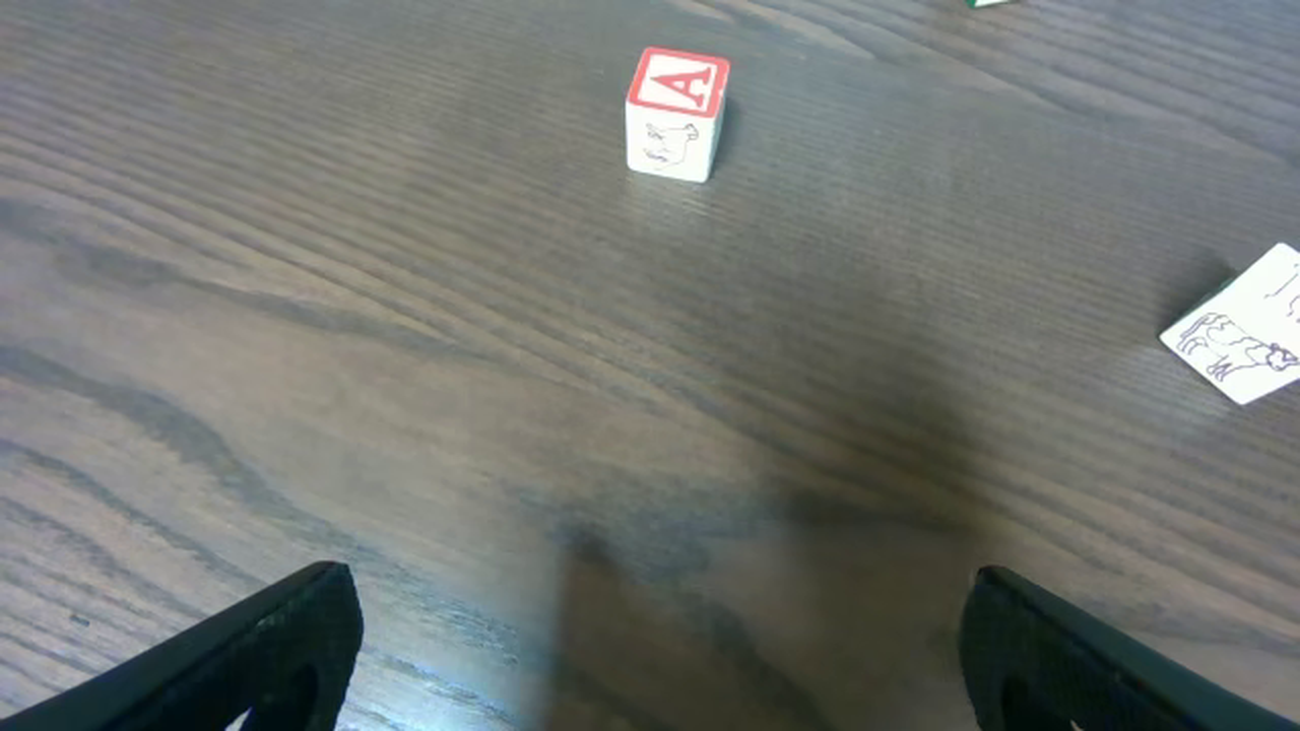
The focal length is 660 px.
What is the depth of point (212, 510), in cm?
18.4
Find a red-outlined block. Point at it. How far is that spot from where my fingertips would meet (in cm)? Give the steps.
Where the fingertips would meet: pixel (648, 600), depth ≈ 9.5 cm
Red-outlined block: pixel (679, 82), depth ≈ 22.1 cm
Ahead = object depth - fingertip depth = 22.1 - 9.5 = 12.6 cm
Right of the fingertips ≈ 0.9 cm
Down from the fingertips ≈ -12.9 cm
Distance = √(ahead² + right² + down²) = √(12.6² + 0.9² + (-12.9)²) = 18.1 cm
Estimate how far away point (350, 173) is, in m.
0.24
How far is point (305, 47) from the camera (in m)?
0.27
